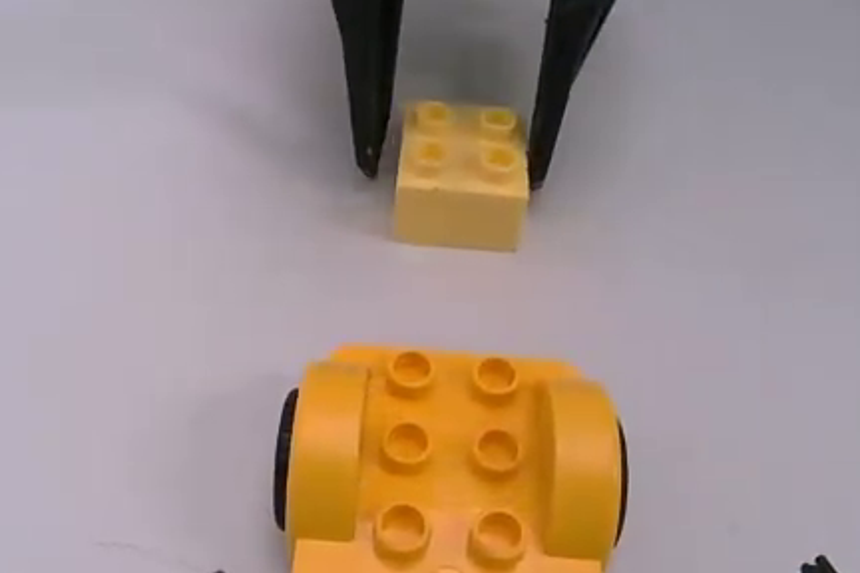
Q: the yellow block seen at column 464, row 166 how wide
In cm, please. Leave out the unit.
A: 3.2
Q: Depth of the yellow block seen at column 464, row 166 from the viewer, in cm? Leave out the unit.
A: 19.5
